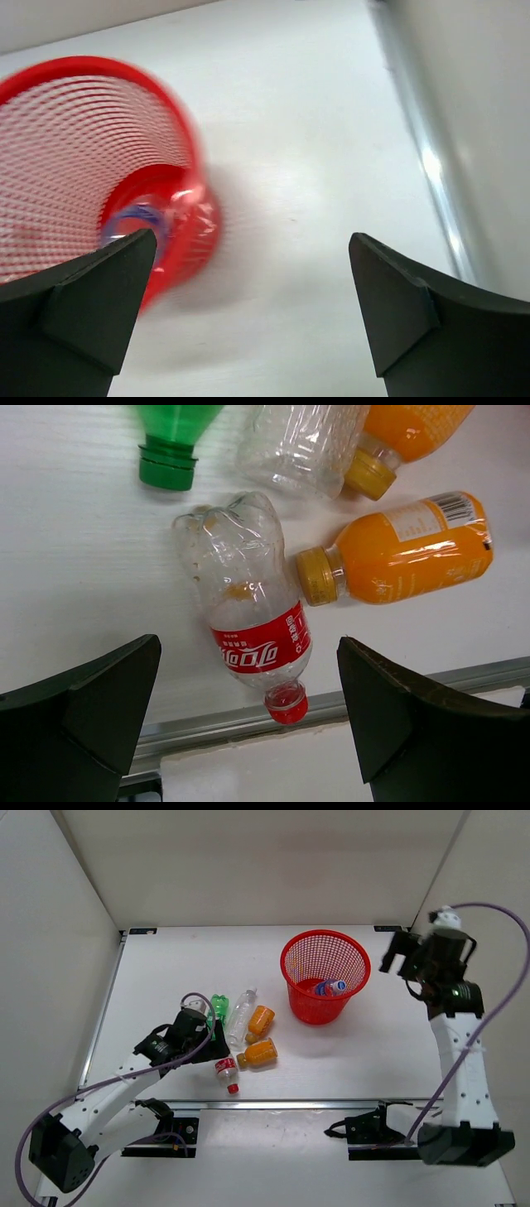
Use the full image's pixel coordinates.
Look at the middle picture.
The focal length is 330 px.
Given the gripper's current pointing direction, how far ahead of the fingertips is the red-labelled bottle at pixel (248, 611)? [mm] Roughly is fine.

30 millimetres

How far do I shift left or right to line up with the metal rail at pixel (216, 724)? [mm] Roughly is fine.

30 millimetres to the left

Hey, is the hand aimed at the red-labelled bottle at pixel (248, 611) to within about 30 millimetres? Return a boolean.

True

